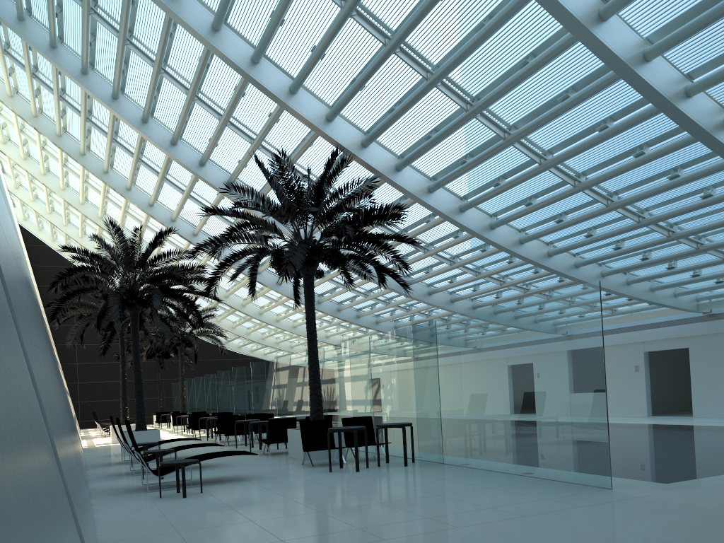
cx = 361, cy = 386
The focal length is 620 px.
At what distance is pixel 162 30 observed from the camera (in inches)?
533

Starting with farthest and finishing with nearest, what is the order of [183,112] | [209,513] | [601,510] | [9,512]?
[183,112] > [209,513] > [601,510] > [9,512]

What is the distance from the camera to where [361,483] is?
940 cm

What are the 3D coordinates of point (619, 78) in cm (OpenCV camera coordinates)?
(401, -481, 962)

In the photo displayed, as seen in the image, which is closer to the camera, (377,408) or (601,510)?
(601,510)

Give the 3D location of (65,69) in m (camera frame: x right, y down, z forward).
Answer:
(-8.19, -8.74, 17.02)

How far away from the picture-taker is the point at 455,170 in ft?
44.8

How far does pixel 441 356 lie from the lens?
11222mm

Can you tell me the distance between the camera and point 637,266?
15.9 meters

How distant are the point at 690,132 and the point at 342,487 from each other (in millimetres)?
7841

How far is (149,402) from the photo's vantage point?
41290mm

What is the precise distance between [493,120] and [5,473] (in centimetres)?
1209

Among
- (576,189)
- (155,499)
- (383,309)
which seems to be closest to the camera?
(155,499)

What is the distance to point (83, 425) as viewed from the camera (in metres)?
39.5

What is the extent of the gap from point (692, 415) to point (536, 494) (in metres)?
16.0

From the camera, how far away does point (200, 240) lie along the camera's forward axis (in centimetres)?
2445

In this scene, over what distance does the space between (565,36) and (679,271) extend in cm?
859

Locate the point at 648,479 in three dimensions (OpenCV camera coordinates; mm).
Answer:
(4015, 1309, 8631)

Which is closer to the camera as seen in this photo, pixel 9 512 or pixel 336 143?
pixel 9 512

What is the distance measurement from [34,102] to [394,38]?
16.1 meters

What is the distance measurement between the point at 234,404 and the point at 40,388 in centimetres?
1996

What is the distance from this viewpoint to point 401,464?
1163 centimetres

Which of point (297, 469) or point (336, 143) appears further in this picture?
point (336, 143)
